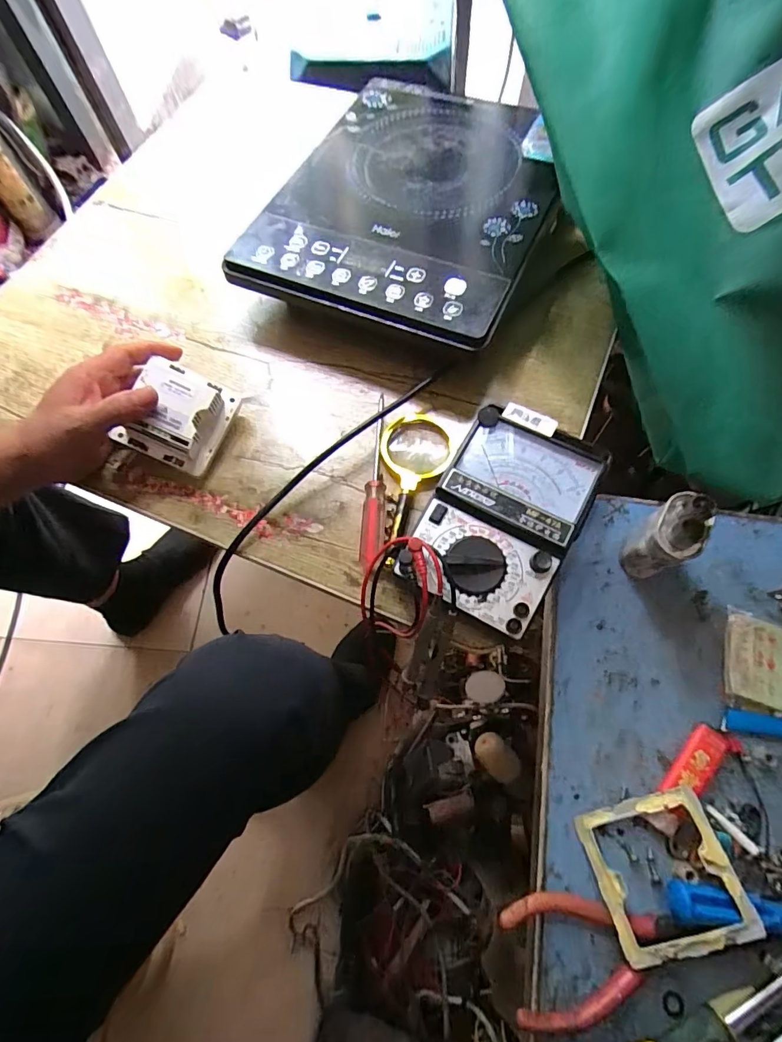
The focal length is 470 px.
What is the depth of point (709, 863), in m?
0.305
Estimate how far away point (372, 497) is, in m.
0.408
